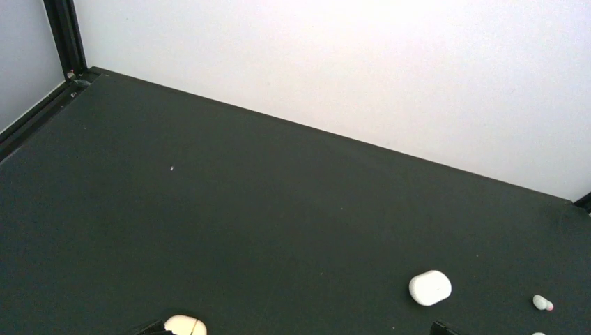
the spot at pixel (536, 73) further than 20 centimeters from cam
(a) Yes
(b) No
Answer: (a)
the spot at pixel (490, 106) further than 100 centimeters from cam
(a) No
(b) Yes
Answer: (a)
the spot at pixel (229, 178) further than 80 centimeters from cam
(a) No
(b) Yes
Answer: (a)
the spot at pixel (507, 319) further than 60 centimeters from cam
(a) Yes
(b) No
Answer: (b)
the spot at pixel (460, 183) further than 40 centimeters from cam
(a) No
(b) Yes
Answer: (b)
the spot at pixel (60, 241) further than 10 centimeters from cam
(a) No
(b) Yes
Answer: (b)
